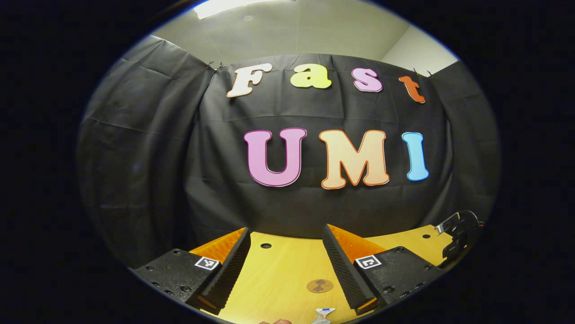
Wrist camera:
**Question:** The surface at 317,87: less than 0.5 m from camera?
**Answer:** No.

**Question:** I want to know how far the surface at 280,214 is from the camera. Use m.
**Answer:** 0.666

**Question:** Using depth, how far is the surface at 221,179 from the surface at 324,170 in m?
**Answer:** 0.536

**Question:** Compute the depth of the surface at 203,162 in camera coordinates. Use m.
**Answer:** 0.734

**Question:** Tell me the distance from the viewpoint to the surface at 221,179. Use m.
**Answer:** 0.720

